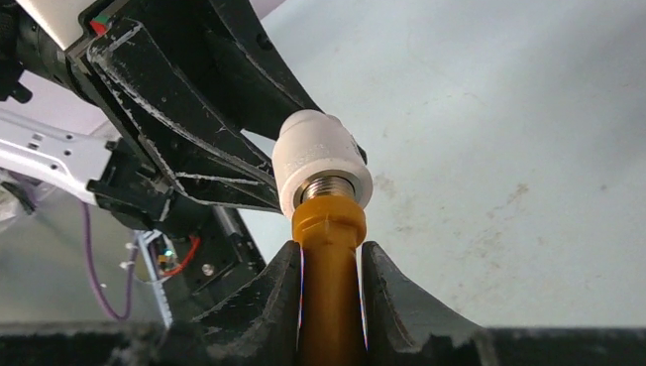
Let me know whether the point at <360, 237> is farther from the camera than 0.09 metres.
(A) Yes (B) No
A
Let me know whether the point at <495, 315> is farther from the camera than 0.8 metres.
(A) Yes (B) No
B
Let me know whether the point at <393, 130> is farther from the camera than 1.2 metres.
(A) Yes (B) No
B
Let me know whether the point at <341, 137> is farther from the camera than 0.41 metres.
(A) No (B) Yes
A
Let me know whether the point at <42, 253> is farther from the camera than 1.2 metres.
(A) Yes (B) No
B
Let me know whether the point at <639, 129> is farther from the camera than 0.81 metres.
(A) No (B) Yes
A
